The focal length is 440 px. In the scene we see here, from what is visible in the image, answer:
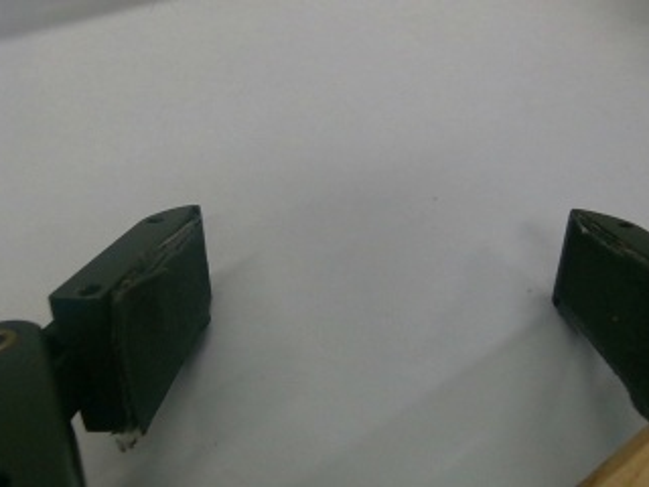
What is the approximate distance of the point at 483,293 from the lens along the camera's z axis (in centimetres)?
10.4

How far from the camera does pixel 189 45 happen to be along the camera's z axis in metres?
0.16

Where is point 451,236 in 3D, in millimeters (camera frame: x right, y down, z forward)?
(33, -2, 113)

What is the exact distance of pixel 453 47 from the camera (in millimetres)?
159

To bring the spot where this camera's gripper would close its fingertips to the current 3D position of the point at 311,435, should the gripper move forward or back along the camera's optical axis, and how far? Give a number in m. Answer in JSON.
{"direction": "back", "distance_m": 0.023}

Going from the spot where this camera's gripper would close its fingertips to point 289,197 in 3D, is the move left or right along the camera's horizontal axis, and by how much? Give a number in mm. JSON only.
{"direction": "left", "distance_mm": 27}

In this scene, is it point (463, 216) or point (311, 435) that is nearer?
point (311, 435)

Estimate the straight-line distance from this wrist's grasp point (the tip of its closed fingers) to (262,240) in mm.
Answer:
34

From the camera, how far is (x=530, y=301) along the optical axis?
102 mm

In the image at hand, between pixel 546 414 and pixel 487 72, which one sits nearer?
pixel 546 414

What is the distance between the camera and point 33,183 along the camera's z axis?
12.8 cm

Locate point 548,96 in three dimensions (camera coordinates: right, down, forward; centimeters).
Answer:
(7.6, -5.0, 14.3)

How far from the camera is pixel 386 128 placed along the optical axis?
13.6 cm

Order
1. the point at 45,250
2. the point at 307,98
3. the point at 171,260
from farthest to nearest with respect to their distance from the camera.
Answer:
the point at 307,98 → the point at 45,250 → the point at 171,260

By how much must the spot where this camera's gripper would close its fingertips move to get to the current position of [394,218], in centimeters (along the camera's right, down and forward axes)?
(0.1, -0.9, 0.6)

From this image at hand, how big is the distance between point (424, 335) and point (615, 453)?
0.144 ft

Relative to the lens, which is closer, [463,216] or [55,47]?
[463,216]

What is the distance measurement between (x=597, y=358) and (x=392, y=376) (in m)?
0.05

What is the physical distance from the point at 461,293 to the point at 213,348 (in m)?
0.06

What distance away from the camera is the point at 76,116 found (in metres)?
0.14

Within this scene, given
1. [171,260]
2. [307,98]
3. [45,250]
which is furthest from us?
[307,98]

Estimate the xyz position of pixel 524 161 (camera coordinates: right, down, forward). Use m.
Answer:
(0.059, -0.024, 0.127)

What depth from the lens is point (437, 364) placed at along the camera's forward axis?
9.5cm

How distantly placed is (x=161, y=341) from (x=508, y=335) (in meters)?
0.07

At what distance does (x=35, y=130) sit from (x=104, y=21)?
6.1 cm

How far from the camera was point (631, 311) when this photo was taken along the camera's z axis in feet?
0.22

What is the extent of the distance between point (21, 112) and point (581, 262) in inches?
6.44
